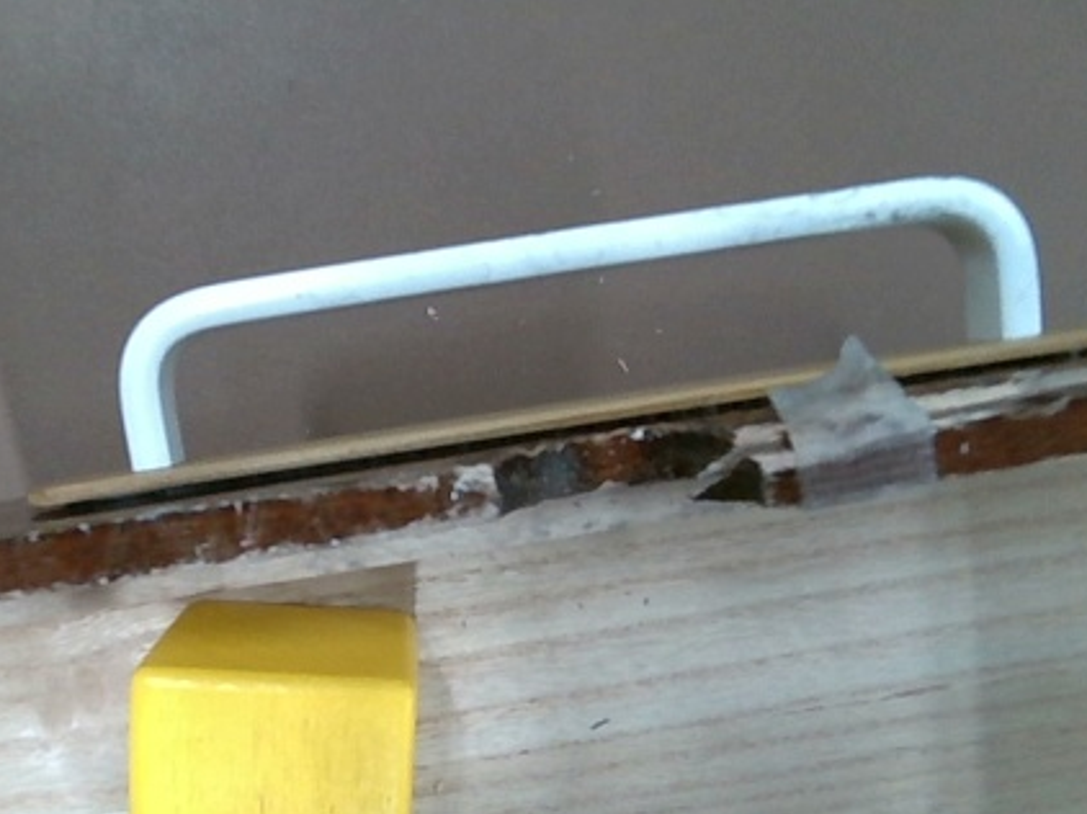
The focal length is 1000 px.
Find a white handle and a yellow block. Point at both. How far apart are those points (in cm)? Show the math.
White handle: at (980, 222), depth ≈ 17.3 cm
Yellow block: at (271, 712), depth ≈ 15.7 cm
Gap across the image ≈ 14.7 cm
Depth gap = 17.3 - 15.7 = 1.6 cm
Distance = sqrt(gap across the image^2 + depth gap^2) = sqrt(14.7^2 + 1.6^2) = 14.8 cm
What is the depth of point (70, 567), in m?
0.133
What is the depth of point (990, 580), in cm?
21.3
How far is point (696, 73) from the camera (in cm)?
27.8
